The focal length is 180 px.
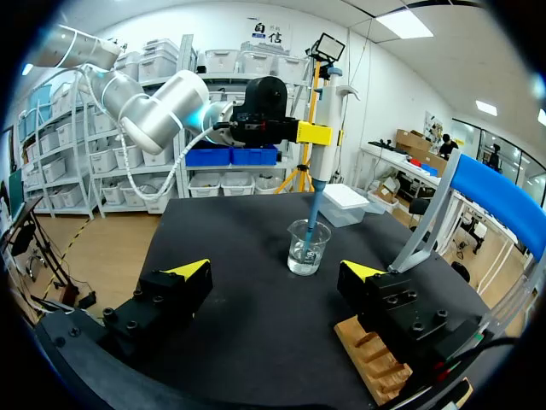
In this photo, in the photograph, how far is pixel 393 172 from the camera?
109.06 inches

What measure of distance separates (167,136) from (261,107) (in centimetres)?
18.5

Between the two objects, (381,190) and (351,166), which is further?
(351,166)

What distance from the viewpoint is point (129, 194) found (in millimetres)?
1387

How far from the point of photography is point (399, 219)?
6.623 feet

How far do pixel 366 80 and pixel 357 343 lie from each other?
3035mm

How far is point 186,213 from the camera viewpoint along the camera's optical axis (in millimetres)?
434

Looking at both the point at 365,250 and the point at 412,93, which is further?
the point at 412,93

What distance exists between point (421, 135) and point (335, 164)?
96.60 inches

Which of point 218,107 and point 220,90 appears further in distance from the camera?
point 220,90

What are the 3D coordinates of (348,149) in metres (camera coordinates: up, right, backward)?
(0.748, 1.084, -2.500)

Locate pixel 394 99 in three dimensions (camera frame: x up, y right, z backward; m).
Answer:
(1.761, 2.079, -2.307)

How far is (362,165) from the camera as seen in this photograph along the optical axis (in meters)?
2.650

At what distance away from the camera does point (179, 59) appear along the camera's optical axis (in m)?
1.015

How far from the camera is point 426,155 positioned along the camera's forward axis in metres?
2.156

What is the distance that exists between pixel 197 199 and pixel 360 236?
1.535 feet

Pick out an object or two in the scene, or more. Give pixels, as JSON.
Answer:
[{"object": "beaker", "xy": [306, 248]}, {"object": "wooden block", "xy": [375, 359]}]

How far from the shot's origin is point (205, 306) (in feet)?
0.713
